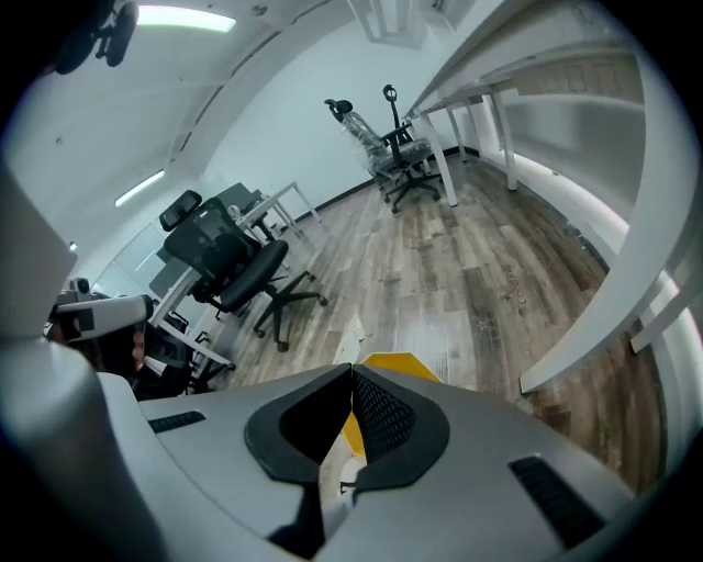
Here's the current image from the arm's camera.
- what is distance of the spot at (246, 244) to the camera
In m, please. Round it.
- roughly 1.09 m
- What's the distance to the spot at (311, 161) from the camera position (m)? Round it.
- roughly 2.45 m
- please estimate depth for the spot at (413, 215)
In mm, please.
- roughly 1249 mm
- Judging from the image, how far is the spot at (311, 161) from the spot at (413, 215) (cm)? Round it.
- roughly 231 cm
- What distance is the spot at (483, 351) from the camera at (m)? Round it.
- roughly 0.45 m
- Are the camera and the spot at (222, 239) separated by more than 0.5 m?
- yep
